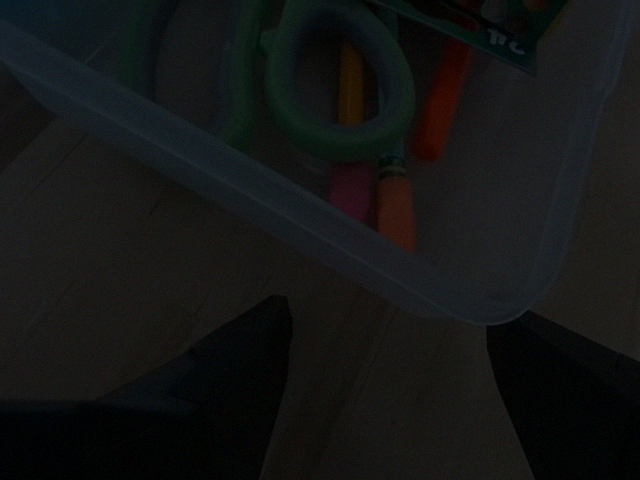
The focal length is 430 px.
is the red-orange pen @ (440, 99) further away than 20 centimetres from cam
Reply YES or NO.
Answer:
NO
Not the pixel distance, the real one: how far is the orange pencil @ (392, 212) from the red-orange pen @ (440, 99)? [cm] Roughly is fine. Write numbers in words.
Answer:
four centimetres
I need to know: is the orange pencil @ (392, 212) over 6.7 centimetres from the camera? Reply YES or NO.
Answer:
YES
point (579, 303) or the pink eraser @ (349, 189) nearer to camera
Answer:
the pink eraser @ (349, 189)
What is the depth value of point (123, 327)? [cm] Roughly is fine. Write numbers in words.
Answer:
ten centimetres
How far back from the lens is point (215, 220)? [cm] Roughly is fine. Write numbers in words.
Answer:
eleven centimetres
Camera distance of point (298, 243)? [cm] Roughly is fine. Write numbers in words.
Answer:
eleven centimetres
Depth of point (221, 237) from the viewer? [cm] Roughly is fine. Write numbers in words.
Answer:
eleven centimetres
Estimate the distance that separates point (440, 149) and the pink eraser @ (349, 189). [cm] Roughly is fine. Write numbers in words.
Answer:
three centimetres
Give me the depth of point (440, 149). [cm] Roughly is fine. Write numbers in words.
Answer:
thirteen centimetres
